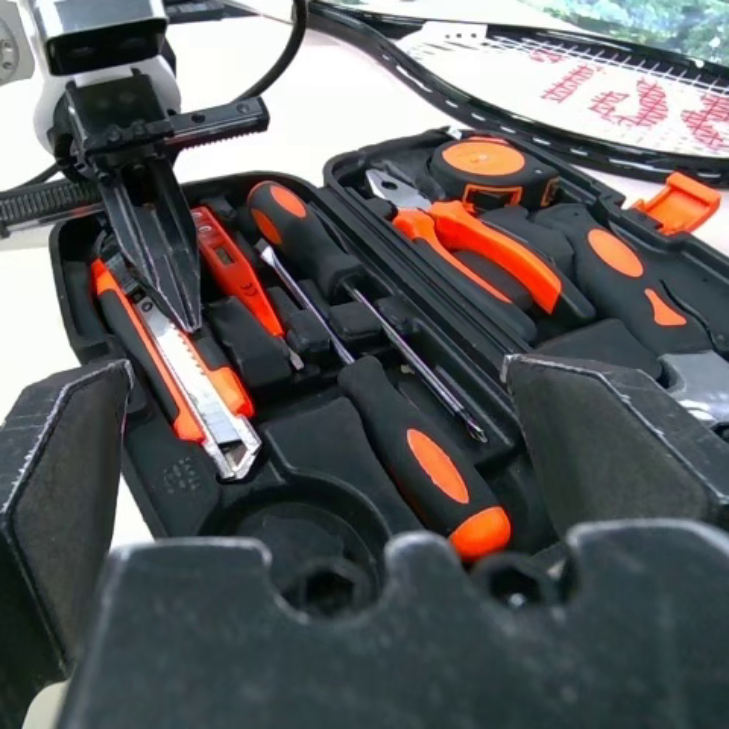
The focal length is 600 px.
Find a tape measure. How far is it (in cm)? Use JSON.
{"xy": [483, 173], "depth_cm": 32.3}
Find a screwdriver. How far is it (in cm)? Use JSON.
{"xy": [290, 227], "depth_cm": 28.8}
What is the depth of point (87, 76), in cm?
22.8
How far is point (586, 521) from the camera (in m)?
0.080
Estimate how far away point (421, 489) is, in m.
0.189
